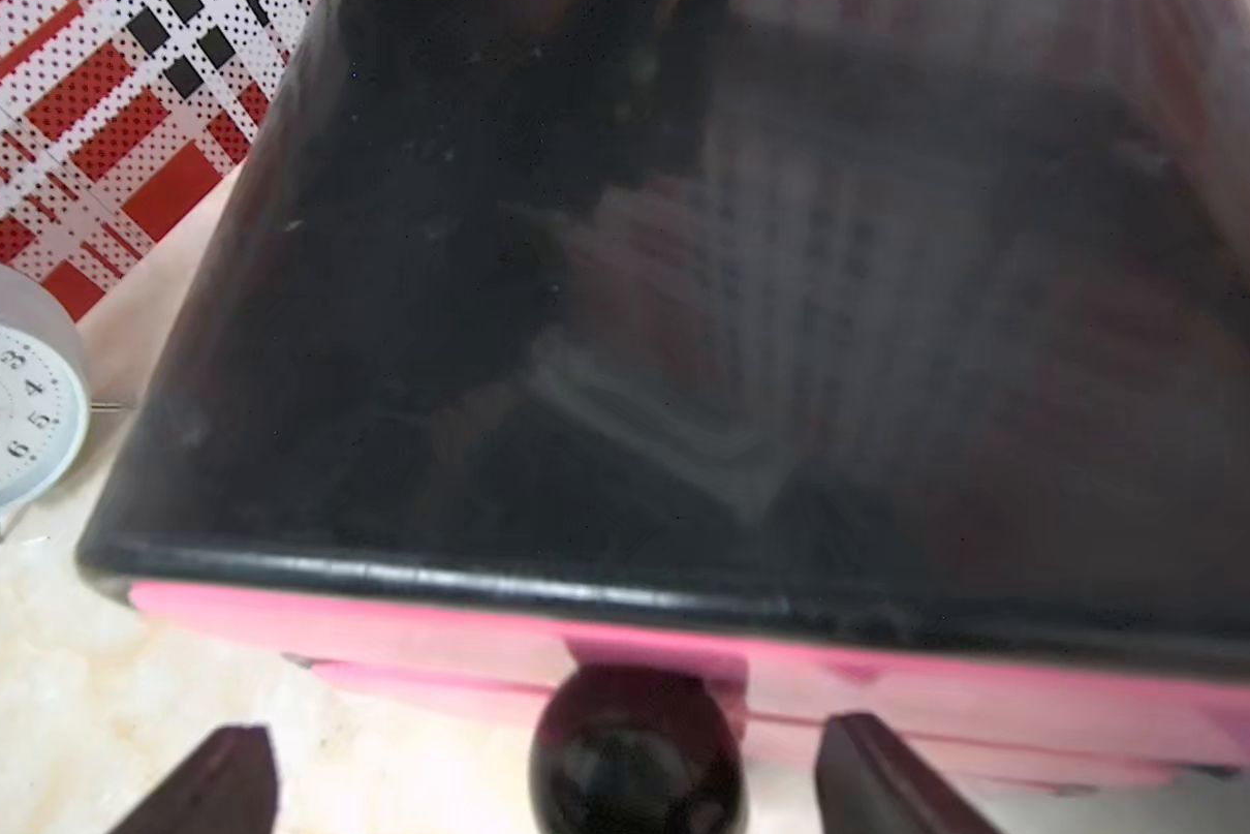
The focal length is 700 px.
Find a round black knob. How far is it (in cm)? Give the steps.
Position in the image: (636, 766)
Edge pixels: (530, 786), (743, 786)
Apparent span = 743 - 530 = 213 px
True span ~ 2.8 cm
Distance = focal length * true span / apparent span = 700 * 2.8 / 213 = 9.2 cm
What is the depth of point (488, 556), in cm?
8.8
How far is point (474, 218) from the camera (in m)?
0.114
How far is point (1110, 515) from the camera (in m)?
0.073
